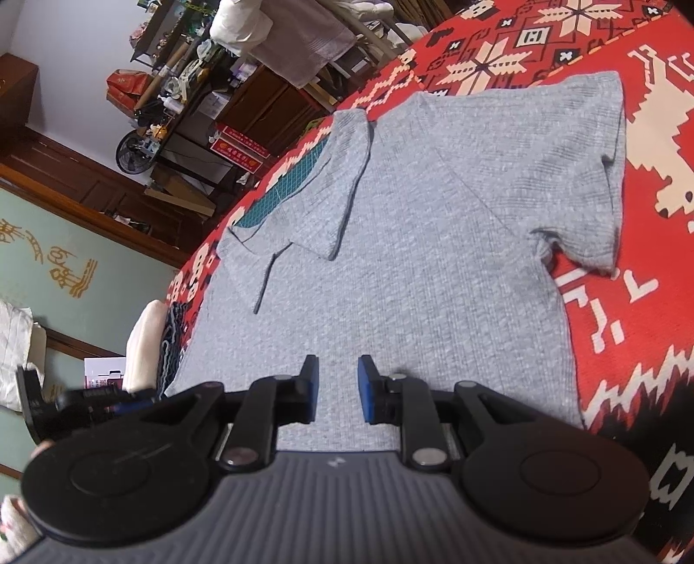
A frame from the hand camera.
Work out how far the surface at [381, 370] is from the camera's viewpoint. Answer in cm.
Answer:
19.1cm from the camera.
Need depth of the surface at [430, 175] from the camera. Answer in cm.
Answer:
The camera is 21.8cm from the surface at [430, 175].
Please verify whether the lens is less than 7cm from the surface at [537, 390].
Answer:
no
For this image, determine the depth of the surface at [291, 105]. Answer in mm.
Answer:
That's 1683mm.
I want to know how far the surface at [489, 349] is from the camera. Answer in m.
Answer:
Its depth is about 0.145m.
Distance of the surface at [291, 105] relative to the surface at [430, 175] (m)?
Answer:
Around 1.788m, point to point.
